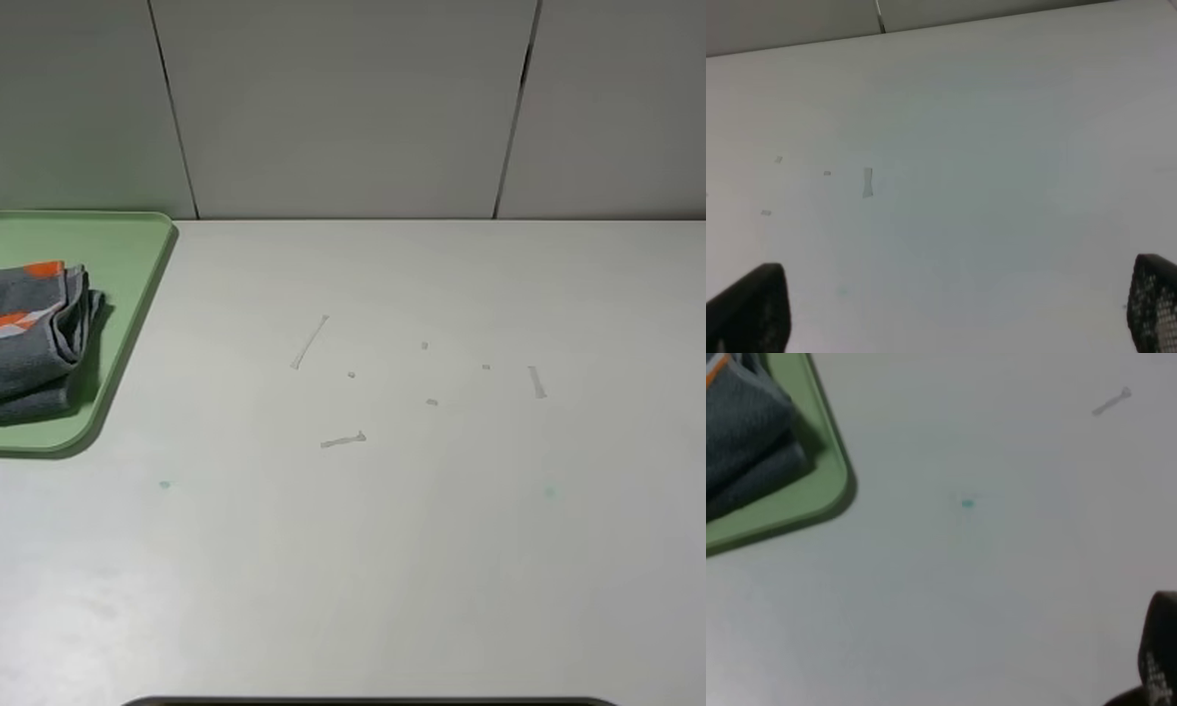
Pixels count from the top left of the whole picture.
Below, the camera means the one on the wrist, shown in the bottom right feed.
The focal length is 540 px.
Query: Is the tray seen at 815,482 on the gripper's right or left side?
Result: left
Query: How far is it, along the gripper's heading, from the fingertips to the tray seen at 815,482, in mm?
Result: roughly 304 millimeters
